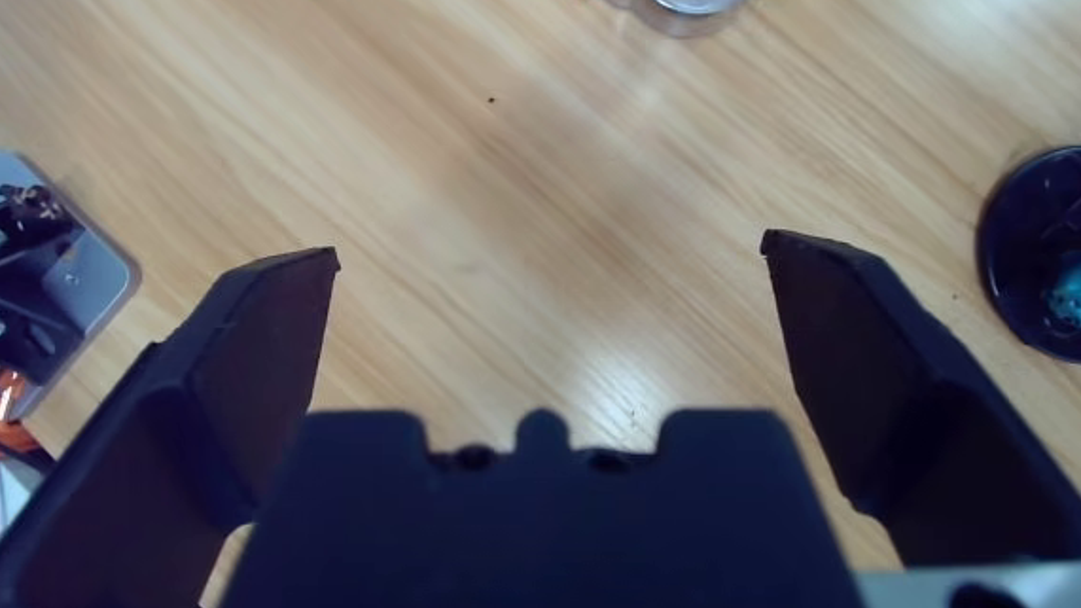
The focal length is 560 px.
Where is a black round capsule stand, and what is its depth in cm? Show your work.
Location: (1064, 254)
Opposite edges: (1053, 150), (1053, 355)
Size in pixels = 355 - 150 = 205 px
True size ≈ 10.3 cm
Distance from the camera = focal length × true size / size in pixels = 560 × 10.3 / 205 = 28.1 cm
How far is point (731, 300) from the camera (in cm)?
29.2
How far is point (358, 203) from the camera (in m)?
0.302
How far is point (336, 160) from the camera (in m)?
0.304
